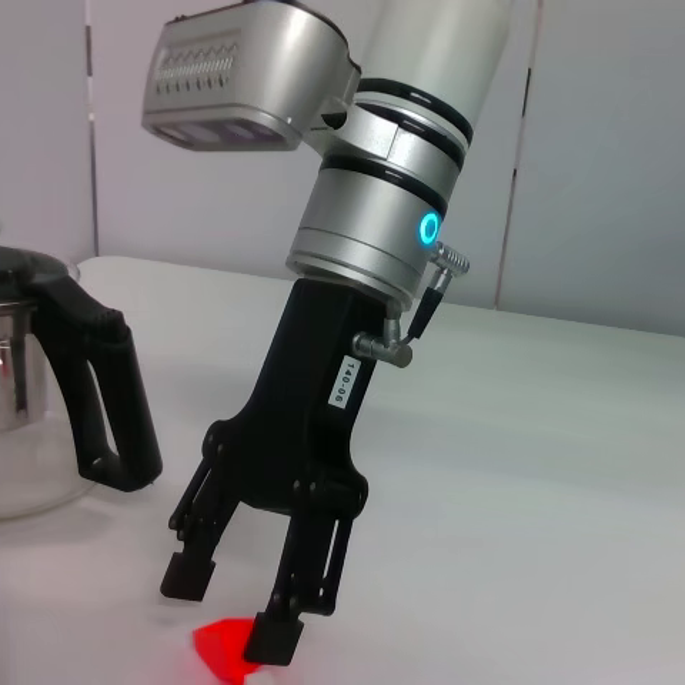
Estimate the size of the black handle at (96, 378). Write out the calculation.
Actual size ~ 10.9 cm
Edge pixels: (64, 278), (133, 489)
Size in the image = sqrt((133 - 64)**2 + (489 - 278)**2) = 222 px
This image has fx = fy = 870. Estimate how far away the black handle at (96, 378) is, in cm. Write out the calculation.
Depth = focal length * actual size / size in the image = 870 * 10.9 / 222 = 42.7 cm
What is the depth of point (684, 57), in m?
0.756
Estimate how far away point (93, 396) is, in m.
0.440
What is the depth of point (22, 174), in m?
0.710
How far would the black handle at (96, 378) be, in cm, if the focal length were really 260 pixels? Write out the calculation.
Depth = focal length * actual size / size in the image = 260 * 10.9 / 222 = 12.8 cm
